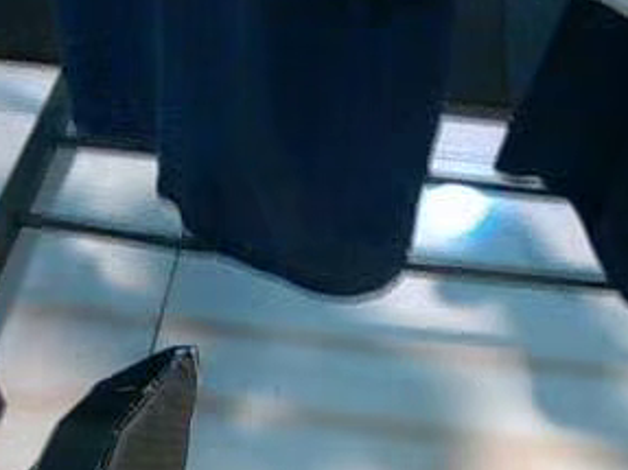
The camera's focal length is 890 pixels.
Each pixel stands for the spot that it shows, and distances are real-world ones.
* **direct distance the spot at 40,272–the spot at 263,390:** 288 millimeters.
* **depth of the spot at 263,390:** 887 millimeters.
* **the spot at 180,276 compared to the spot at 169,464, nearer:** The spot at 169,464.
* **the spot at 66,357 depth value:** 912 millimeters.
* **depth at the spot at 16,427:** 866 millimeters.
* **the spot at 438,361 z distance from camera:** 913 millimeters.
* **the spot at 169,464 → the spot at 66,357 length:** 851 millimeters.
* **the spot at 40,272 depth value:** 983 millimeters.
